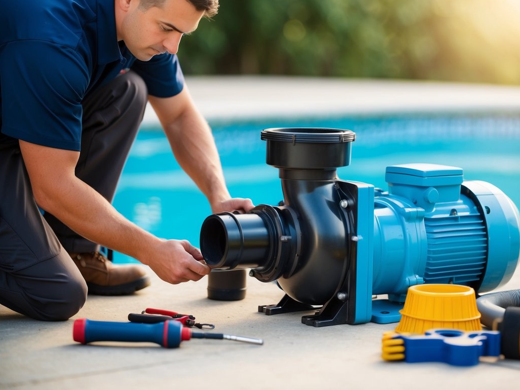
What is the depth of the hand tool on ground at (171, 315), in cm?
222.7
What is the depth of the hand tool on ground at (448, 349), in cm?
195.7
